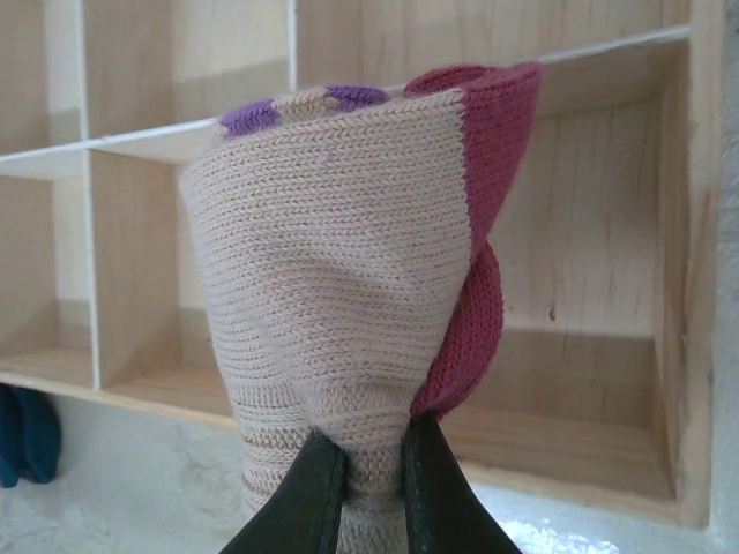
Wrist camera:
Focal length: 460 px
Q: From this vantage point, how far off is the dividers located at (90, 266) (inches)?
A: 8 inches.
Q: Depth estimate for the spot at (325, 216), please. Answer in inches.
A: 3 inches.
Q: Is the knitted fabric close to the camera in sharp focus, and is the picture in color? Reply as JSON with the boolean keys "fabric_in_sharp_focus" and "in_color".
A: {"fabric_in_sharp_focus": true, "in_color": true}
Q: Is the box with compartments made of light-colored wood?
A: Yes, the box is made of light-colored wood.
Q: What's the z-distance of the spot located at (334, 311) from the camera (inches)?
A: 3 inches.
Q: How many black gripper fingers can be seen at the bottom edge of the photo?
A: Two black gripper fingers can be seen.
